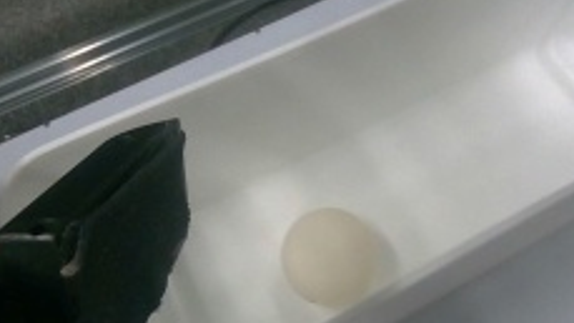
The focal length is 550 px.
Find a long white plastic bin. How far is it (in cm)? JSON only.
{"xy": [444, 118], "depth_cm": 28.4}
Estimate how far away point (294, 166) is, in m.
0.271
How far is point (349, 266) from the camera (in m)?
0.252
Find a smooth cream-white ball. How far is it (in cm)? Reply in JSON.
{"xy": [329, 251], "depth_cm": 25.5}
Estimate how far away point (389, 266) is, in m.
0.251
